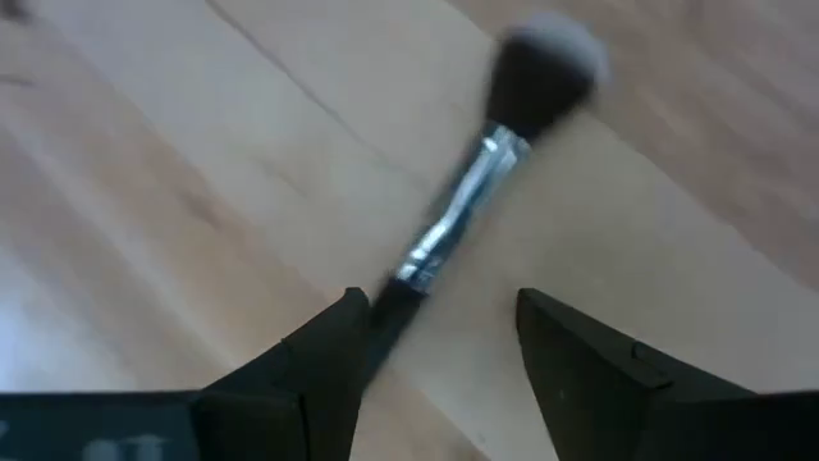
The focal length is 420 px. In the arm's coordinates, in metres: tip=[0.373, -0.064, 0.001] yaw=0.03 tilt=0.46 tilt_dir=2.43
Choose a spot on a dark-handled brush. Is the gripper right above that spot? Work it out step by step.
Dark-handled brush: pixel (457, 211)
Spot straight below the gripper: (460, 298)
Error right in the picture ≈ 0.000 m
Error up in the picture ≈ 0.025 m
Picture right, in the arm's axes = (cos(yaw), sin(yaw)) = (cos(0.03), sin(0.03)) = (1.000, 0.030)
Picture up, in the arm's axes = (-sin(yaw), cos(yaw)) = (-0.030, 1.000)
Move = error right × picture right + error up × picture up = 0.000 × (1.000, 0.030) + 0.025 × (-0.030, 1.000) = (-0.001, 0.025) m
Target = tip + move = (0.373, -0.064) + (-0.001, 0.025) = (0.372, -0.039) m
Length of the move = √((-0.001)² + 0.025²) = 0.025 m
Lined up (within 0.02 m)? 0.025 ≥ 0.02, so no
